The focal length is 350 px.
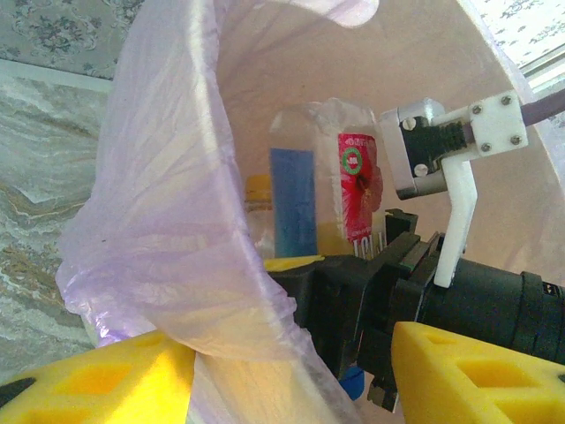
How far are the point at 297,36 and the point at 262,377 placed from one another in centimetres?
20.4

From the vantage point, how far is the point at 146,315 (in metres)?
0.081

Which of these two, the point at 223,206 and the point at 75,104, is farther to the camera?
the point at 75,104

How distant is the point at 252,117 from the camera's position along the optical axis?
0.266 m

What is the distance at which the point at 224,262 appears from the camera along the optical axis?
6.8 centimetres

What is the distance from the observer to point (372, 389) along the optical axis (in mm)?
140

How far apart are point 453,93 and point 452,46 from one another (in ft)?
0.109

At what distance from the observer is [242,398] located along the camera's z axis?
77mm

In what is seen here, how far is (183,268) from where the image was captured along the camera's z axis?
7.4cm

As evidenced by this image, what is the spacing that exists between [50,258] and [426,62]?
13.27 inches

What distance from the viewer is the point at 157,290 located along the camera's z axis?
0.078 meters

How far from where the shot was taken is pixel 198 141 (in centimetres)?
7.1

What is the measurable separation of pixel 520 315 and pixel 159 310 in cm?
12.5

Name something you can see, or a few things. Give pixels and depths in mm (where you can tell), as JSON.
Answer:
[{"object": "red-labelled bottle", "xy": [357, 177]}, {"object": "blue-labelled bottle", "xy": [291, 199]}, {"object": "thin purple bag", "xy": [169, 177], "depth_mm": 76}, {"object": "bin", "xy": [424, 53], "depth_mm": 233}]

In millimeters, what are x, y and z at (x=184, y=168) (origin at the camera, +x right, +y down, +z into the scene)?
(-22, -9, 74)

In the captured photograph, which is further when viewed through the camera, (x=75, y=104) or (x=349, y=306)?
(x=75, y=104)

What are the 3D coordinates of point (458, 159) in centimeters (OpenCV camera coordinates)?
(6.4, -2.0, 12.9)

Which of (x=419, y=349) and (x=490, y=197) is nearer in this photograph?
(x=419, y=349)
